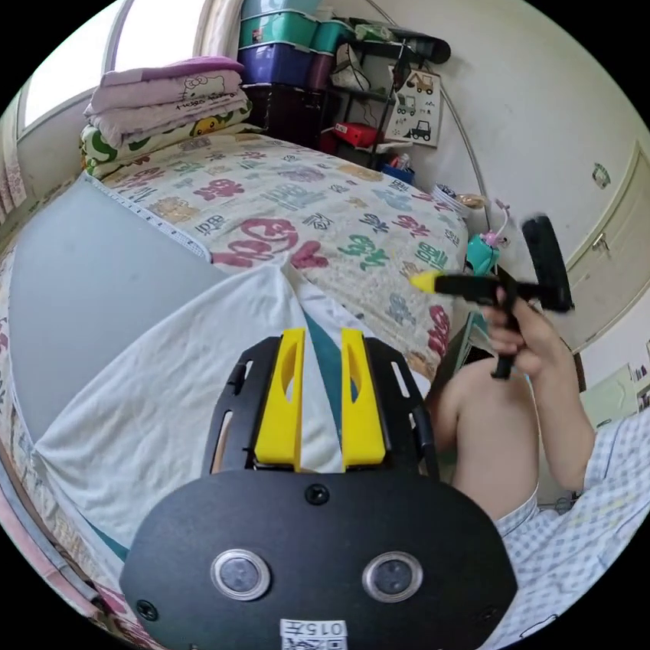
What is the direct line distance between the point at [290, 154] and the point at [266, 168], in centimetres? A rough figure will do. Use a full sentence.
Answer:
The Euclidean distance from the point at [290, 154] to the point at [266, 168] measures 28 cm.
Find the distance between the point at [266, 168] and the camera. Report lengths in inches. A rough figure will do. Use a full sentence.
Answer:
The point at [266, 168] sits 28 in from the camera.
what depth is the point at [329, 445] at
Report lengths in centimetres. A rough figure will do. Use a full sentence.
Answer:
The point at [329, 445] lies at roughly 26 cm from the camera.
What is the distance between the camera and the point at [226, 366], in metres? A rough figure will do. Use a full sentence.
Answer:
Measured from the camera, the point at [226, 366] is 0.27 m away.
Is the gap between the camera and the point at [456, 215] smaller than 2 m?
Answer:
Yes.
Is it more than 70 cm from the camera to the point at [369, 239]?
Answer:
No.
